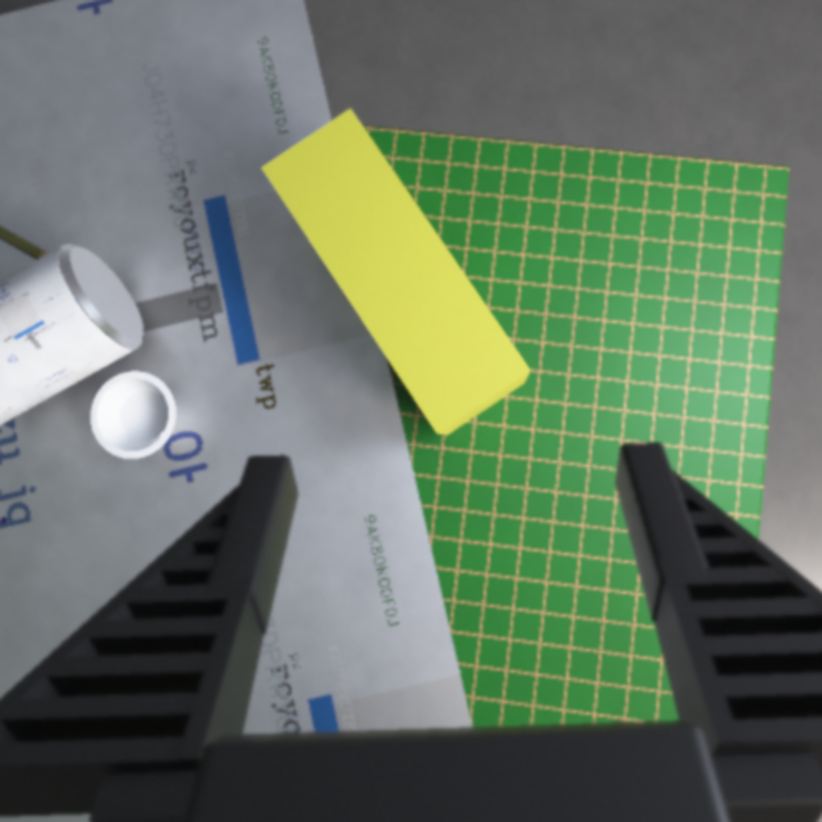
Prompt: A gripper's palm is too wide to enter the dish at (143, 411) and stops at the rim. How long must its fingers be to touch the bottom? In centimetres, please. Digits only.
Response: 1.5

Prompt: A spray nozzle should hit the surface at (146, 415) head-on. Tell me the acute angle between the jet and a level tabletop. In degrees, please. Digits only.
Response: 90

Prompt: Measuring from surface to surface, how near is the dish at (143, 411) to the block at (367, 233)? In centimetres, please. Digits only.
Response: 13.1

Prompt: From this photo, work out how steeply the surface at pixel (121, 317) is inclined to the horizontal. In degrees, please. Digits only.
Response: 90

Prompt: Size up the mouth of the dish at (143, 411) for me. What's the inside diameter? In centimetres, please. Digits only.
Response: 4.7

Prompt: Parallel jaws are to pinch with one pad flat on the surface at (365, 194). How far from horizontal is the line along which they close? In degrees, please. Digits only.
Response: 90

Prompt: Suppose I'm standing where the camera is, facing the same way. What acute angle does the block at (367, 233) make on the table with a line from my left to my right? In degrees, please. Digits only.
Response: 56

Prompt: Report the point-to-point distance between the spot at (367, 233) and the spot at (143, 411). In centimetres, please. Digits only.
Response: 20.3

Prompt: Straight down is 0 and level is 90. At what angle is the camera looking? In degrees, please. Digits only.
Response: 7

